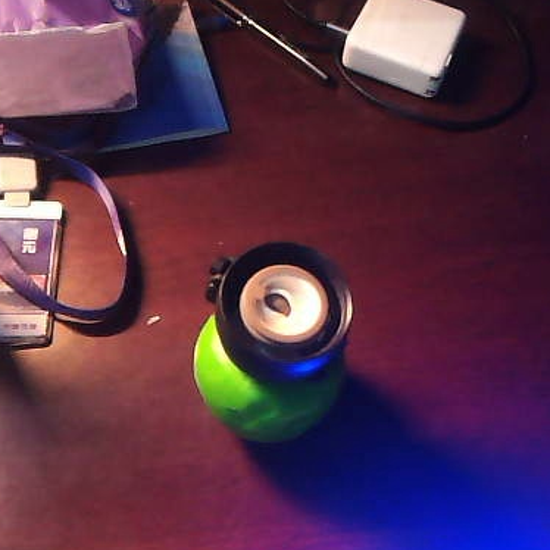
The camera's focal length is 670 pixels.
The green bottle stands 5 inches high.
